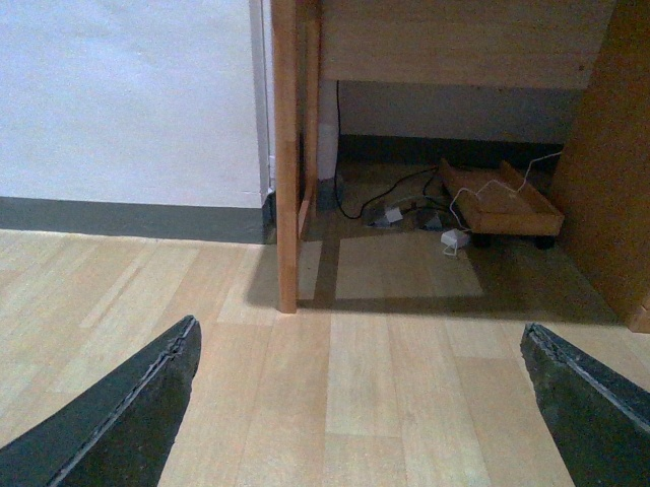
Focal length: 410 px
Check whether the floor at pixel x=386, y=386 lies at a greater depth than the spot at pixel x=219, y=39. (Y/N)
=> N
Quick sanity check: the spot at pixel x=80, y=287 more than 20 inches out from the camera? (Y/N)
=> Y
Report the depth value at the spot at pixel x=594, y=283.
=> The camera is 100.7 centimetres from the spot at pixel x=594, y=283.
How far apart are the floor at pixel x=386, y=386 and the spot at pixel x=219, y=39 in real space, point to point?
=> That's roughly 88.0 centimetres.
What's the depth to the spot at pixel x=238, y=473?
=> Close to 57.9 centimetres.
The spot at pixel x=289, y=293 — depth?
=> It's 85.9 centimetres away.
